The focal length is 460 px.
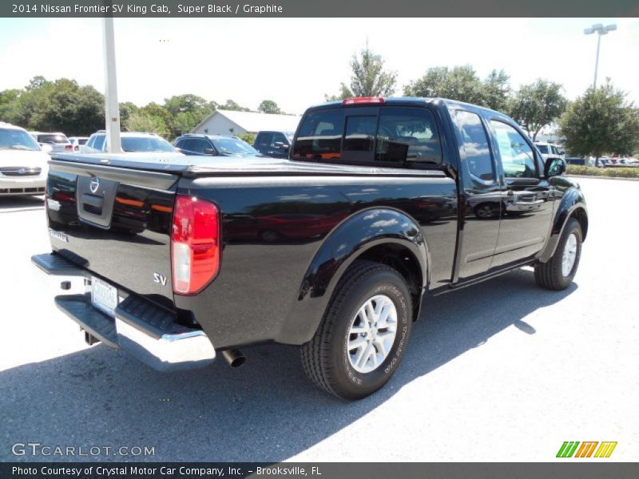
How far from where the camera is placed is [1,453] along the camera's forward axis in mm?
2357

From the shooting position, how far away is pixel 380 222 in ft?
9.28

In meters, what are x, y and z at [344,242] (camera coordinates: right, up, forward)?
(0.14, -0.02, 2.62)

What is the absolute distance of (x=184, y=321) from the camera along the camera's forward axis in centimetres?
220

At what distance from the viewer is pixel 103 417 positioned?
2.68m

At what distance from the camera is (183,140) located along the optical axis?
600 inches

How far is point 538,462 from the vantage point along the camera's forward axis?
2.45 meters

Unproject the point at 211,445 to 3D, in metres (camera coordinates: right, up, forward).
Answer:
(-0.58, -1.12, 2.48)

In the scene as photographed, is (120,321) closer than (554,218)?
Yes

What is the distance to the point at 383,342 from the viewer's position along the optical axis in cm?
300

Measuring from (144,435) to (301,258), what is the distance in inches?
52.0

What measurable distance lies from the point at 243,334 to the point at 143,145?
1163cm

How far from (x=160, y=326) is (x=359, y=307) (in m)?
1.16

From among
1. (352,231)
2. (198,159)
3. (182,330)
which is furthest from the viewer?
(198,159)

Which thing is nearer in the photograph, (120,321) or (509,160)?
(120,321)

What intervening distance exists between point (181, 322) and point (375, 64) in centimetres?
3010

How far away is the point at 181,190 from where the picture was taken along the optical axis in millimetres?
2084

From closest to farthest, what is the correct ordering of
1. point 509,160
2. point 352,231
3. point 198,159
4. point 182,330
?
point 182,330, point 352,231, point 198,159, point 509,160

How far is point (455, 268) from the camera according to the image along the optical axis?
141 inches

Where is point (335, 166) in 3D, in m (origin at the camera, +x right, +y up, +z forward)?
(0.11, 0.49, 3.07)

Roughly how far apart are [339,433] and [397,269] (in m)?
1.21

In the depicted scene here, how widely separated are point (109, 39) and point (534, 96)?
5327 centimetres
